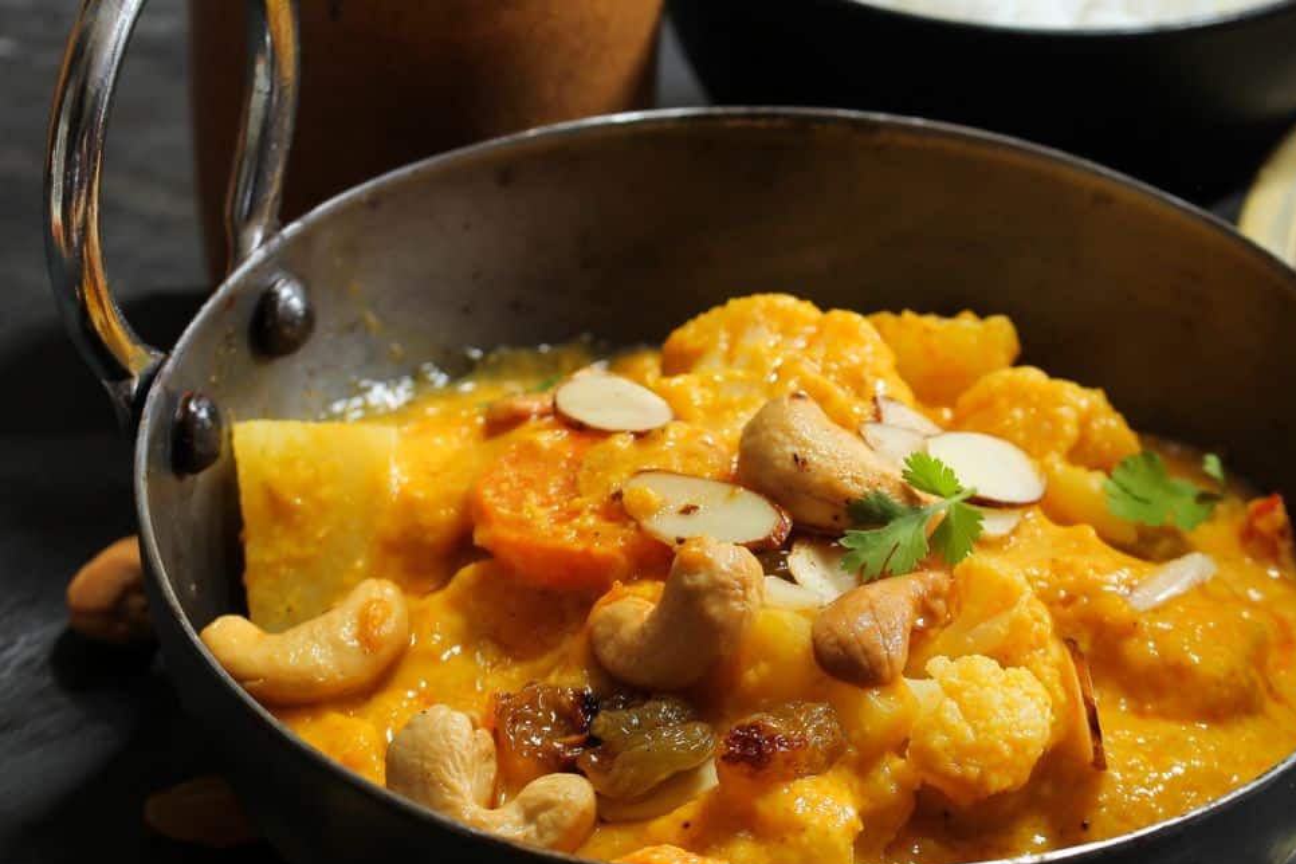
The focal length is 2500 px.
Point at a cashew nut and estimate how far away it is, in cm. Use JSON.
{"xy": [315, 648], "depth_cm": 32.4}
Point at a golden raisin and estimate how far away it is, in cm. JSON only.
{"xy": [644, 745], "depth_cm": 30.3}
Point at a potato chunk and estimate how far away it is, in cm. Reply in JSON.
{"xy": [311, 513], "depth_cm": 34.6}
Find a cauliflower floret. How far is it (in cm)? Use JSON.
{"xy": [776, 362], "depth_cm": 36.5}
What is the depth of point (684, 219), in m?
0.411
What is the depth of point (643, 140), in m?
0.400
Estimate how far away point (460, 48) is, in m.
0.411
